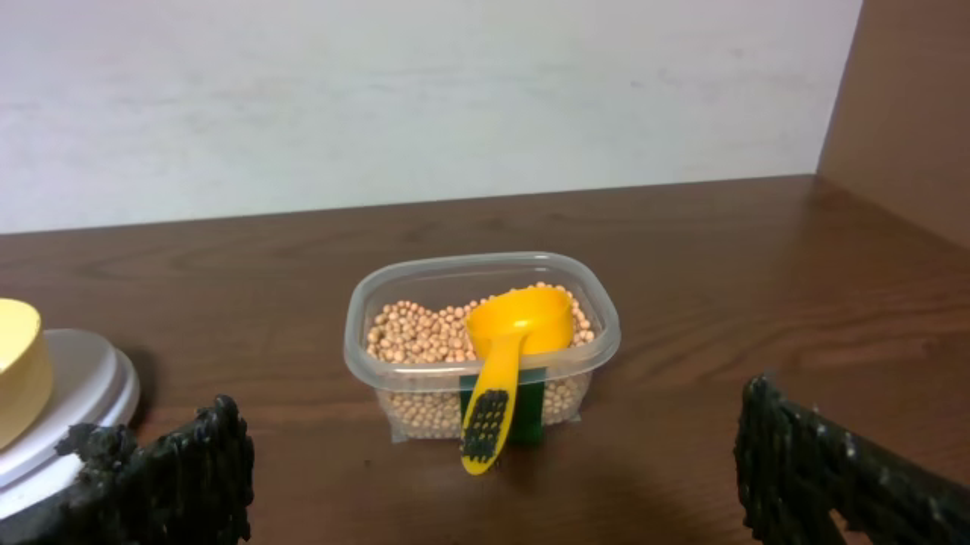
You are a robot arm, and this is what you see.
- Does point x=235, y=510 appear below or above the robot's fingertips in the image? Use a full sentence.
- Point x=235, y=510 appears below the robot's fingertips in the image.
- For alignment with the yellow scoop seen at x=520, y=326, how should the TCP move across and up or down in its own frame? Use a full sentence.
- The in-plane displacement from the gripper axis to the yellow scoop seen at x=520, y=326 amounts to 2.2 centimeters right and 7.4 centimeters down.
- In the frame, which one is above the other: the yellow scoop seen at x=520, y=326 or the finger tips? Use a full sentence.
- The yellow scoop seen at x=520, y=326 appears above the finger tips in the frame.
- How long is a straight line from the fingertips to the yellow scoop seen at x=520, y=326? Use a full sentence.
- The yellow scoop seen at x=520, y=326 lies roughly 18.5 centimeters from the fingertips.
